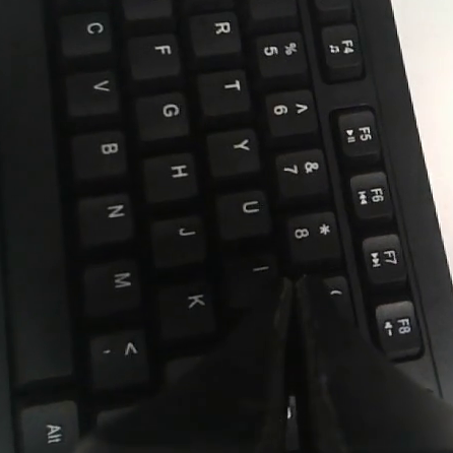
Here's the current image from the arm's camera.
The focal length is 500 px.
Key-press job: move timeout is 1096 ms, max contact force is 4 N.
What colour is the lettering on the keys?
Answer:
White or light grey
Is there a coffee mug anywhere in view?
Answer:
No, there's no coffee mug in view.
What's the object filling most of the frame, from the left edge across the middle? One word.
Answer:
Keyboard
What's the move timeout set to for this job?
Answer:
The move timeout is 1096 ms.
Report the depth value at the keyboard at <167, 128>. Measure in centimetres.
Answer:
It's 14.7cm away.
How should I move, left or right, to get my gripper in line with the keyboard at <167, 128>?
Answer:
It's left for the keyboard at <167, 128>.
